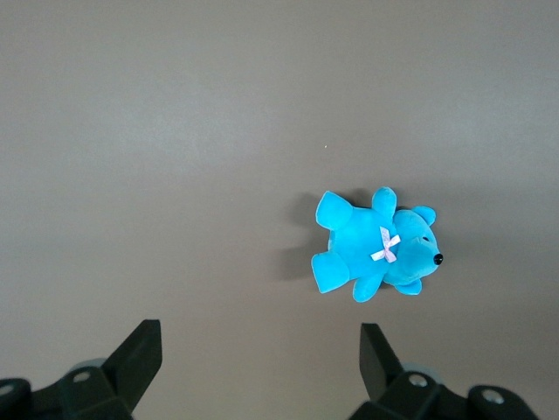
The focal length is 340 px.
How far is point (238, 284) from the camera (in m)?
0.566
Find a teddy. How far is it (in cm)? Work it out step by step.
Pixel: (383, 242)
Endpoints: (328, 248), (435, 238)
Size in pixels = √((435 − 328)² + (248 − 238)²) = 107 px
Real size ≈ 15.6 cm
Depth = focal length × real size / size in pixels = 340 × 15.6 / 107 = 49.6 cm
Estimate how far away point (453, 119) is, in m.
0.505
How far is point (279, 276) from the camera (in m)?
0.559
